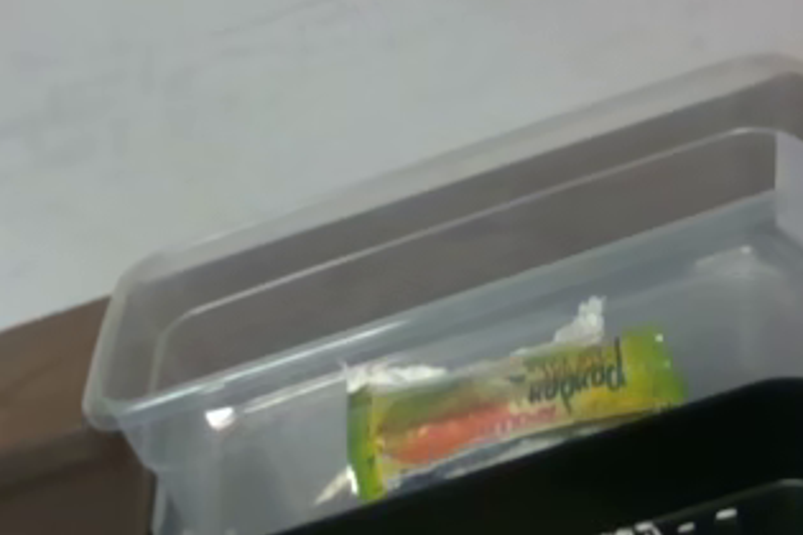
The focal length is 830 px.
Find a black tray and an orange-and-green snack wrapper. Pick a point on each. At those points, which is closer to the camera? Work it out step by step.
Black tray: at (786, 452), depth ≈ 30.0 cm
Orange-and-green snack wrapper: at (424, 424), depth ≈ 33.3 cm
Depths: 30.0 < 33.3
Closer: black tray
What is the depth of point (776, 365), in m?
0.345
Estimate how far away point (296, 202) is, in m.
0.602
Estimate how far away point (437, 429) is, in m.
0.334
